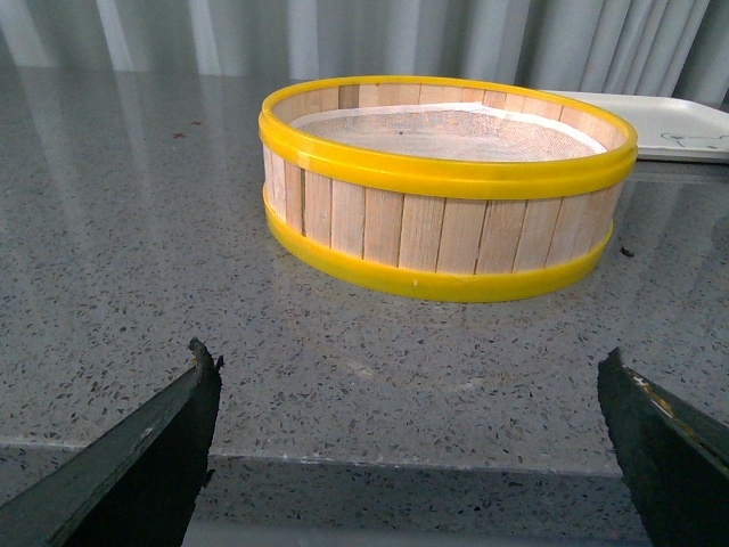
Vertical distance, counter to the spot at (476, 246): 0.031 m
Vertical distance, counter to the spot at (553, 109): 0.059 m
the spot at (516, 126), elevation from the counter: 0.041 m
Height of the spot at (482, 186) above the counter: 0.059 m
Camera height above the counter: 0.125 m
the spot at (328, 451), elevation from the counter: 0.000 m
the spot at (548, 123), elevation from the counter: 0.049 m
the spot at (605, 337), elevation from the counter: 0.000 m
